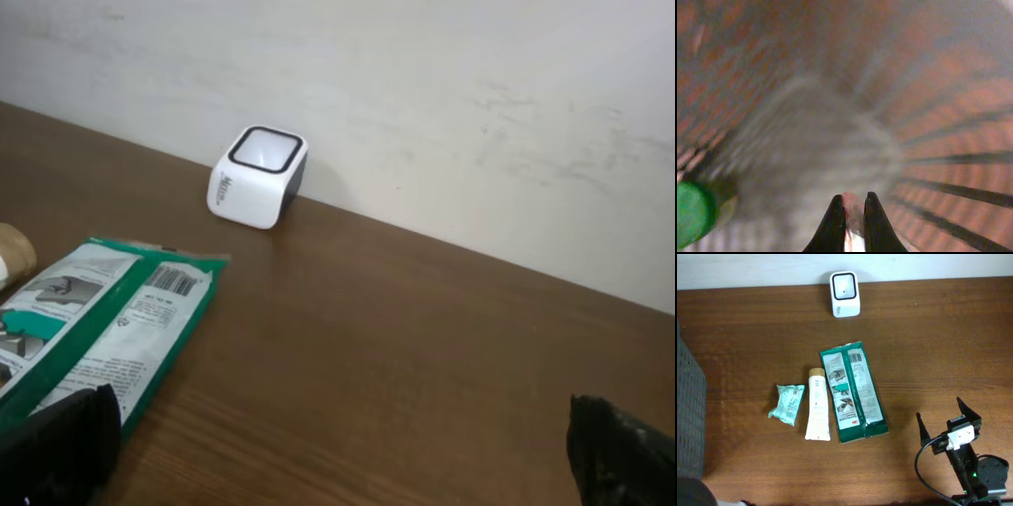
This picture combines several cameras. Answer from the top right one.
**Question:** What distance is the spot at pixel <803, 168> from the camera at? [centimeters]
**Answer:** 33.3

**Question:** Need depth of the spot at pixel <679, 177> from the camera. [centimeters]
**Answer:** 29.2

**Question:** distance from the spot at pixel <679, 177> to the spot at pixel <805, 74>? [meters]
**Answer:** 0.213

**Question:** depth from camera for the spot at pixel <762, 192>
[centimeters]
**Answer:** 32.2

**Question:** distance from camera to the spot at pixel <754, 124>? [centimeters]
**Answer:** 33.6

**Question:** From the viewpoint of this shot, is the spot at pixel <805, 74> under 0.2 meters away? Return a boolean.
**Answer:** false

